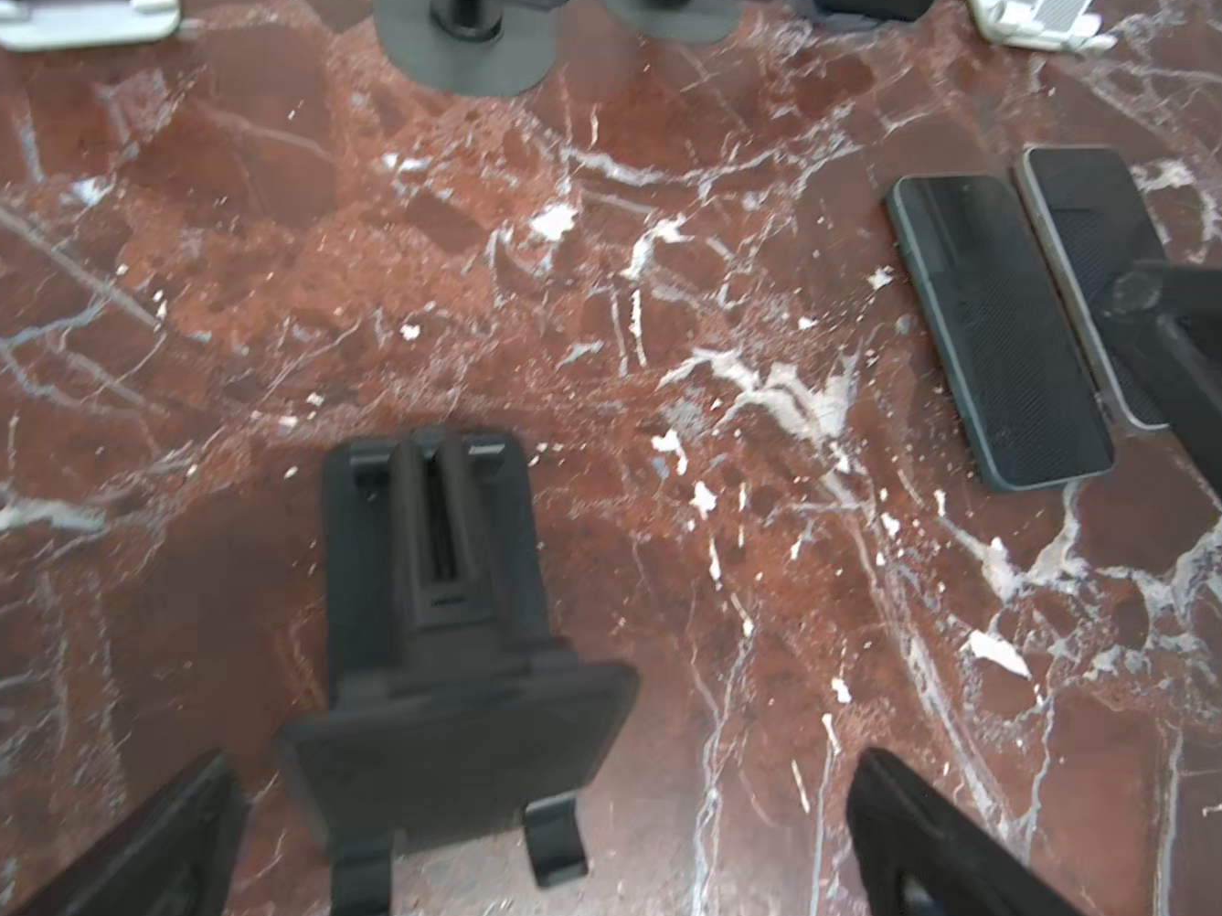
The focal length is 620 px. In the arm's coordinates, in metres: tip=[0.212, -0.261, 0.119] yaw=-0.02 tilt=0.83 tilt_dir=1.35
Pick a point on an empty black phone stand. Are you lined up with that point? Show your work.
Empty black phone stand: at (430, 651)
Spot straight below the gripper: (501, 762)
Gap right in the image ≈ -0.015 m
Gap up in the image ≈ 0.021 m
Image right, in the arm's axes = (cos(yaw), sin(yaw)) = (cos(-0.02), sin(-0.02)) = (1.000, -0.020)
Image up, in the arm's axes = (-sin(yaw), cos(yaw)) = (0.020, 1.000)
Move = gap right × image right + gap up × image up = -0.015 × (1.000, -0.020) + 0.021 × (0.020, 1.000) = (-0.015, 0.021) m
New position = tip + move = (0.212, -0.261) + (-0.015, 0.021) = (0.197, -0.240) m
Distance to move = √((-0.015)² + 0.021²) = 0.026 m
Lined up (within 0.02 m)? 0.026 ≥ 0.02, so no
